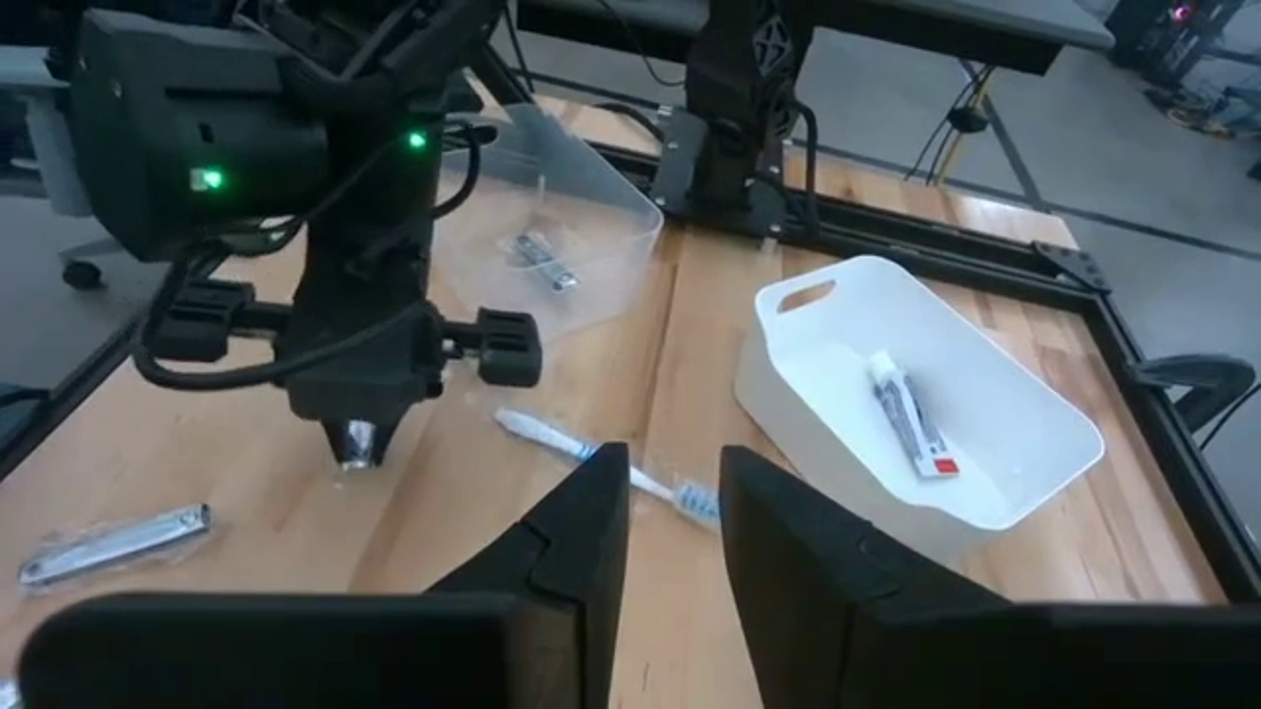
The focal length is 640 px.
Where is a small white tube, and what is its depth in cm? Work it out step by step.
Position in the image: (921, 440)
Edges: (873, 354), (943, 478)
Size in pixels = sqrt((943 - 873)**2 + (478 - 354)**2) = 142 px
True size ~ 10.4 cm
Distance = focal length * true size / size in pixels = 640 * 10.4 / 142 = 46.9 cm
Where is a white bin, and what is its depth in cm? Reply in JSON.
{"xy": [1027, 442], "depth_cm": 40.7}
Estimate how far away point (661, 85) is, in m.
0.82
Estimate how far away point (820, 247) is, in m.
0.60
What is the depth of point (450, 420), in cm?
40.7
